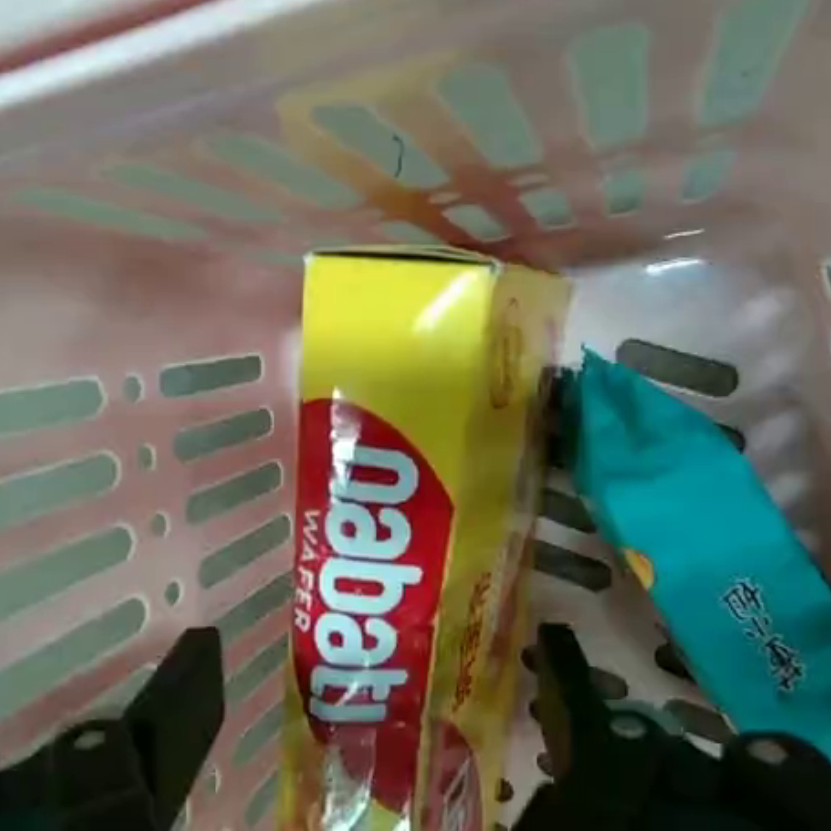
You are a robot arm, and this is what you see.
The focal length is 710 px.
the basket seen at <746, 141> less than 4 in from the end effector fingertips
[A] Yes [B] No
B

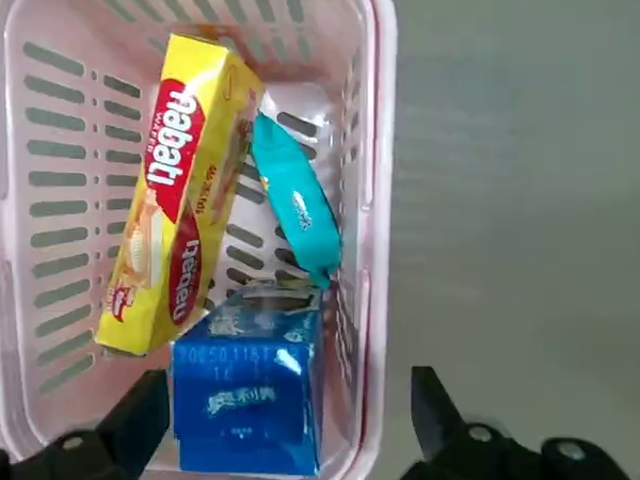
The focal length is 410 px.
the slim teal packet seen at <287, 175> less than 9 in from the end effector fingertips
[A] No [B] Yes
B

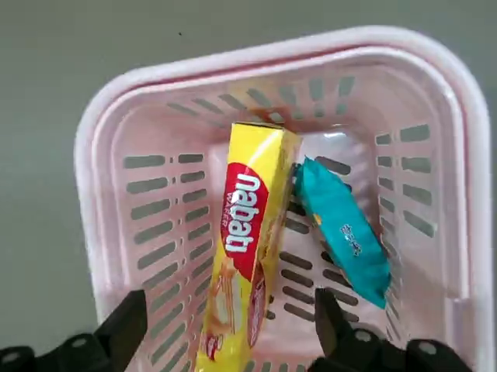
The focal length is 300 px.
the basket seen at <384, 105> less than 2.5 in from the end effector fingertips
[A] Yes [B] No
B

